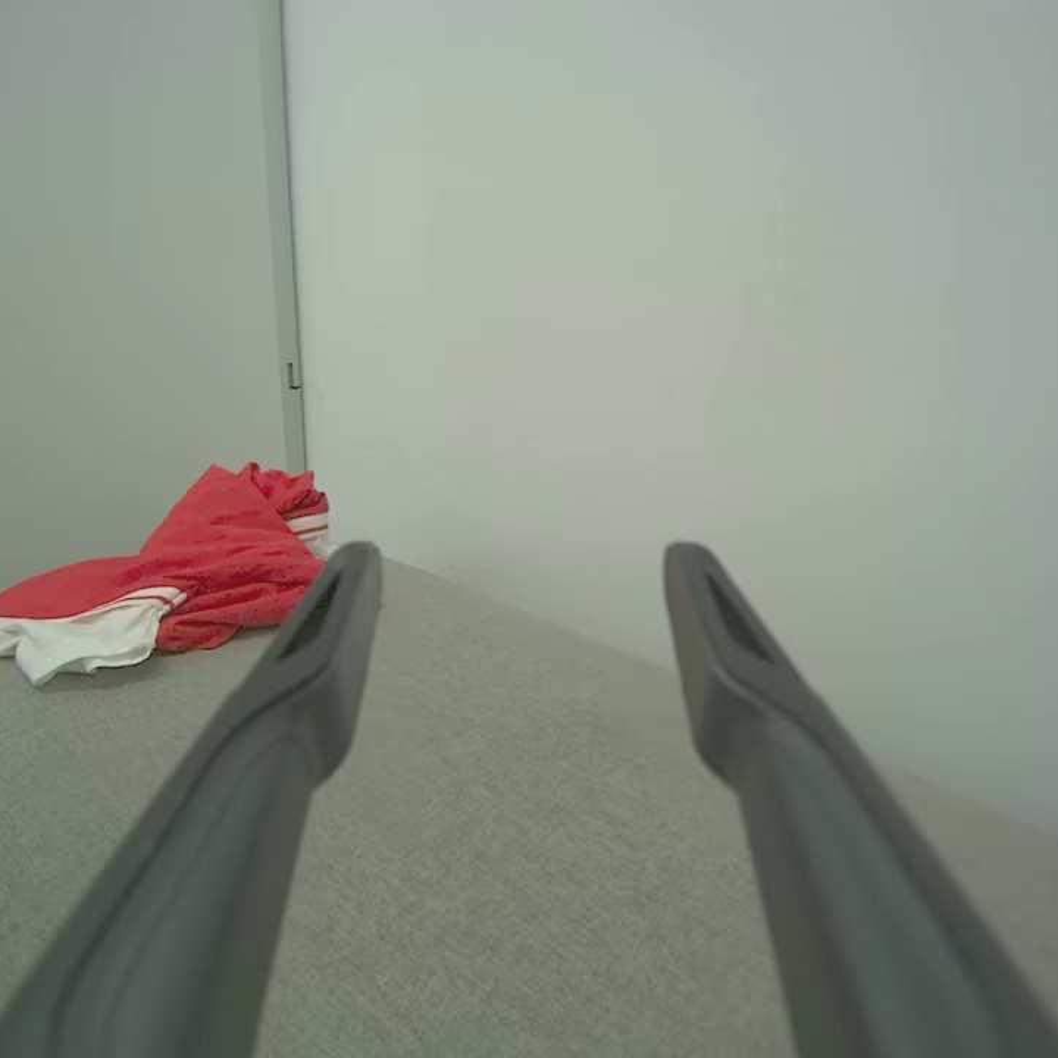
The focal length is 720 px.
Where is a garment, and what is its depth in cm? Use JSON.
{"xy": [218, 575], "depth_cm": 48.9}
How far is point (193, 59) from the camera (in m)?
0.79
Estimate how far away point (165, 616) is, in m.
0.47
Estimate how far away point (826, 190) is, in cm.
53.0
